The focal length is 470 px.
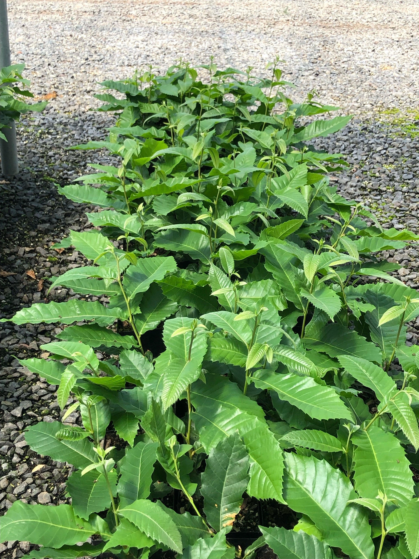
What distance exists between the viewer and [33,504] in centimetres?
122

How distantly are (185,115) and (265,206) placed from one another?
831mm

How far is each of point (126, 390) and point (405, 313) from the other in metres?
0.90

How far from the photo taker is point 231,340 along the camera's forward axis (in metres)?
1.33

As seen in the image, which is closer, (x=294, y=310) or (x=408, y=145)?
(x=294, y=310)

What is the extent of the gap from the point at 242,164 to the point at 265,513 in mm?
1483

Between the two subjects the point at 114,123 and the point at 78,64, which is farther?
the point at 78,64

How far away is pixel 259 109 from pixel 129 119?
85 centimetres

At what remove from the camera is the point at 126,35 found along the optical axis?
23.3 feet

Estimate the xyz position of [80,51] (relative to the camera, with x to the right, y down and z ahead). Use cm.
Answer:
(-179, -316, 655)

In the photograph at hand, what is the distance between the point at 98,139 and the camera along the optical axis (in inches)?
167

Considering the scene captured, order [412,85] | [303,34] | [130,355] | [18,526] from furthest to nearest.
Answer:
1. [303,34]
2. [412,85]
3. [130,355]
4. [18,526]

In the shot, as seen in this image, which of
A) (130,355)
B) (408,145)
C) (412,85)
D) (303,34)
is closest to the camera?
(130,355)

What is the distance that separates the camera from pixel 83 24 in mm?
7473

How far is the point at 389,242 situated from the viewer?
1.81 m

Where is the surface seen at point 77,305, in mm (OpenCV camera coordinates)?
(-439, 88, 1577)

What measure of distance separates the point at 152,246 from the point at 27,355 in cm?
86

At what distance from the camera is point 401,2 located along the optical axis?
9031 mm

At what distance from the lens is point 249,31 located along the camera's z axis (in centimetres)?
733

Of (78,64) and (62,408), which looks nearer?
(62,408)

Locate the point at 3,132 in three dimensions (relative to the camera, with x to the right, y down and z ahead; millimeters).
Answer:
(-1522, -1090, 3502)

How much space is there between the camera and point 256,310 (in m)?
1.24

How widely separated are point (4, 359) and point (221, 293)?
51.9 inches
